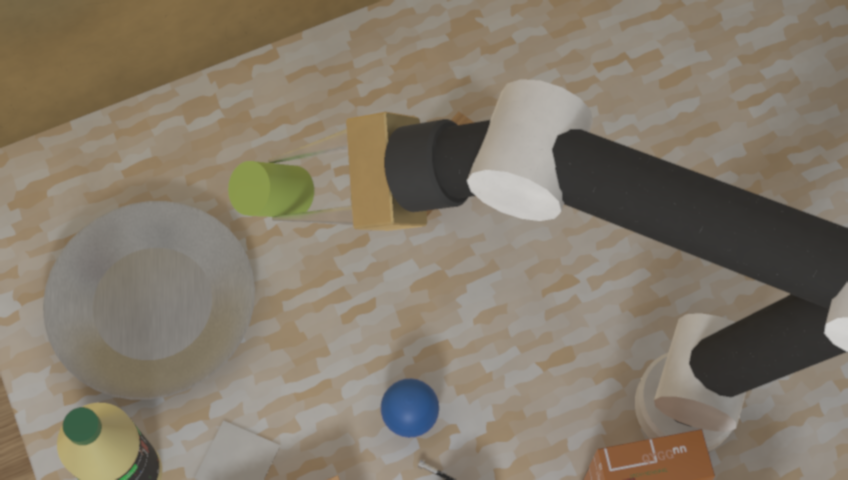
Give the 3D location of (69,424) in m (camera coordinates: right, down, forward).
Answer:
(-0.297, 0.154, 1.108)

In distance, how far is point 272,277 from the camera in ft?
4.442

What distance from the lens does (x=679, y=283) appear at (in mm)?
1348

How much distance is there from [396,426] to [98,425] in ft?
0.935

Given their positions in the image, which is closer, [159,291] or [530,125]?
[530,125]

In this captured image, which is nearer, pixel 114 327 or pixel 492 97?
pixel 114 327

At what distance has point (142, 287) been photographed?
1.346m

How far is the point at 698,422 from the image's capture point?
3.923ft

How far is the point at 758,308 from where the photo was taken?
1.338 m

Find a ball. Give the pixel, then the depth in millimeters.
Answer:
(409, 408), 1243 millimeters

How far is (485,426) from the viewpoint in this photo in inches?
50.89

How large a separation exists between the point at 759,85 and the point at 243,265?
1.927 ft

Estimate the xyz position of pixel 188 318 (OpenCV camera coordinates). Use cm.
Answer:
(-23.7, 7.9, 133.3)

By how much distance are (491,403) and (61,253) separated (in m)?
0.460

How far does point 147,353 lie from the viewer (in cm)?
131.9

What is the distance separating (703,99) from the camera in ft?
4.690

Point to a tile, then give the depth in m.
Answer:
[237,455], 1.281 m

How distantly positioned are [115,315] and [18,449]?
2.190 feet

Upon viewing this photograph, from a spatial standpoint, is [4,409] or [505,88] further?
[4,409]
